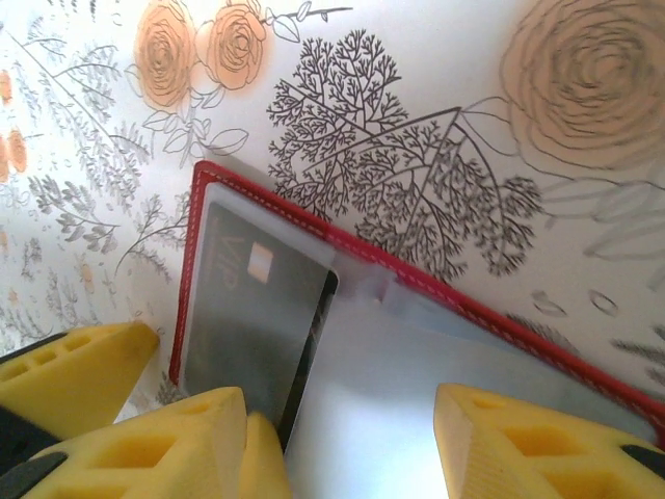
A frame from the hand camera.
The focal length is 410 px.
Pointing the fingers straight at the red card holder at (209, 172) calls for a shift of 4.7 centimetres left and 3.4 centimetres up.
The approach-axis offset between the TCP and the red card holder is 7.8 centimetres.
